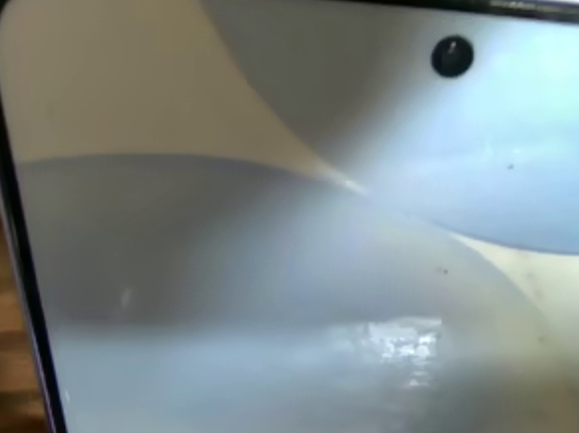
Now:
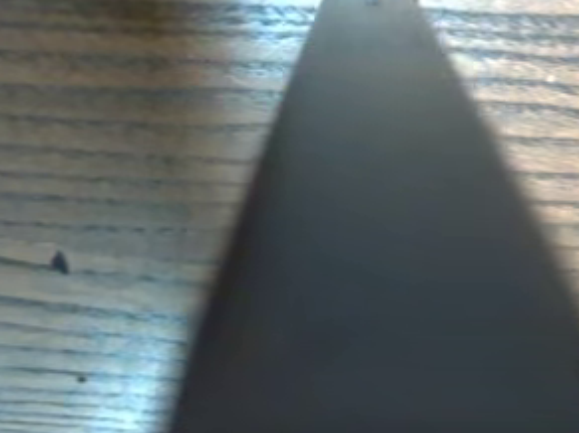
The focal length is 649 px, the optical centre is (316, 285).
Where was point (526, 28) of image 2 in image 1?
out of view
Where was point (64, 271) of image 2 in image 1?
out of view
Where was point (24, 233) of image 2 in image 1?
out of view
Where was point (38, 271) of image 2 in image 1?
out of view
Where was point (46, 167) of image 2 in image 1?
out of view
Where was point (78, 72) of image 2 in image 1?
out of view
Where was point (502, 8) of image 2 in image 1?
out of view
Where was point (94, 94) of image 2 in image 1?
out of view
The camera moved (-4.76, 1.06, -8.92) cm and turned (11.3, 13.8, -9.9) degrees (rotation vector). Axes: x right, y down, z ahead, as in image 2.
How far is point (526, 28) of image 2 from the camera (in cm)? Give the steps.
Same point in image 1: out of view, so can't triangulate
Estimated depth ≈ 13.5 cm
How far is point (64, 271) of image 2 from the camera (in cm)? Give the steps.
Same point in image 1: out of view, so can't triangulate
Estimated depth ≈ 13.8 cm
